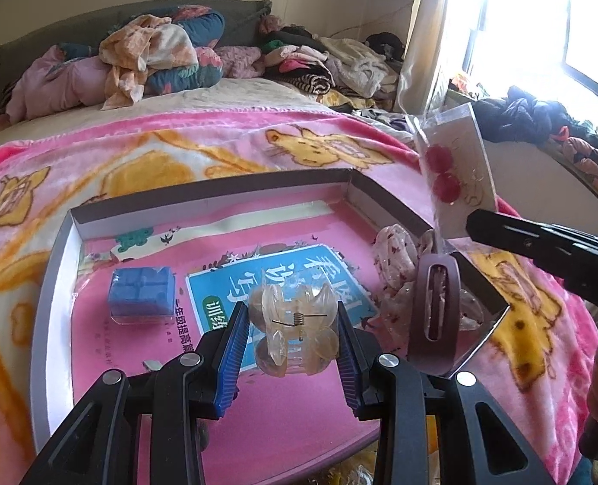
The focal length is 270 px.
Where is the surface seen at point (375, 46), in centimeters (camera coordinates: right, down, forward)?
(59.4, -147.3, 153.9)

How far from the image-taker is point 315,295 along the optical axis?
0.11m

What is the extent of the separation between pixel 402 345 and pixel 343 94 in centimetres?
163.8

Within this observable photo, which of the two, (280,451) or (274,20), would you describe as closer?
(280,451)

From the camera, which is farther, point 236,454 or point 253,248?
point 253,248

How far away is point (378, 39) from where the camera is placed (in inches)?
60.46

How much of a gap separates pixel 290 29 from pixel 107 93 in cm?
134.6

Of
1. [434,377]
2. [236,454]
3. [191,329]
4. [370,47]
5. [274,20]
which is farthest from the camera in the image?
[370,47]

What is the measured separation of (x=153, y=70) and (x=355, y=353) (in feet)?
3.69

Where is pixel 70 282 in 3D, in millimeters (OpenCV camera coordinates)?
(-173, 30, 145)

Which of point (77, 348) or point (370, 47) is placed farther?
point (370, 47)

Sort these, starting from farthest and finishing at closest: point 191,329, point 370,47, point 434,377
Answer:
point 370,47
point 191,329
point 434,377

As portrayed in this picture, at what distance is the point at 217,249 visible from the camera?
0.686 ft

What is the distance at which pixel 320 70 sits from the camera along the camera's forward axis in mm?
1325

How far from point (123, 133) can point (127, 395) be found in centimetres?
49.7

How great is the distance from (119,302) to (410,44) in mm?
1972

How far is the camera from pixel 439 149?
130 millimetres

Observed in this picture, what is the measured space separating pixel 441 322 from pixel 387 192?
0.15 meters

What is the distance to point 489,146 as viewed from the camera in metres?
1.22

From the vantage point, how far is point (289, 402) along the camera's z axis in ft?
0.42

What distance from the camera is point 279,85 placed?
107.9 centimetres

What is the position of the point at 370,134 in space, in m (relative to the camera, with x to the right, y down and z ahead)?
(0.165, -0.248, 0.560)

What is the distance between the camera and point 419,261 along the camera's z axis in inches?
7.41
